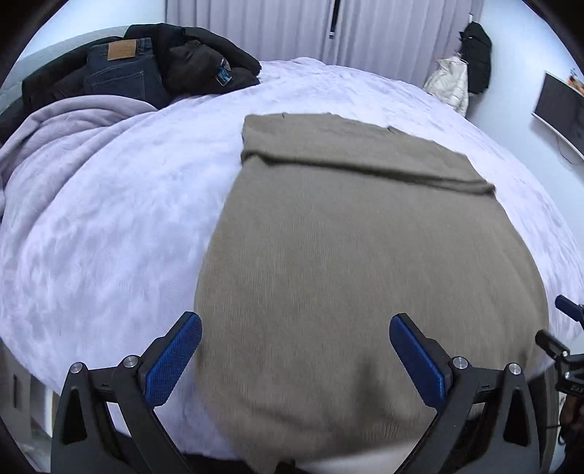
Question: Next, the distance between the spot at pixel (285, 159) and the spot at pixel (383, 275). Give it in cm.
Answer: Around 17.6 centimetres.

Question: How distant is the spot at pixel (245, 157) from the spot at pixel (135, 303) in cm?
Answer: Around 20.5 centimetres.

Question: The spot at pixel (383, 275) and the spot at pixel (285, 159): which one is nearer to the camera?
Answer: The spot at pixel (383, 275).

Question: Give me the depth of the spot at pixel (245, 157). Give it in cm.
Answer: Around 25.7 centimetres.

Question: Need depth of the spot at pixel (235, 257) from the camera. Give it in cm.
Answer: Around 16.5 centimetres.

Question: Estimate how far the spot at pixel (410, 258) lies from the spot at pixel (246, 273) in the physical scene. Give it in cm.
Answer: Around 13.6 centimetres.

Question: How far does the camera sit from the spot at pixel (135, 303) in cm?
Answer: Around 13.4 centimetres.

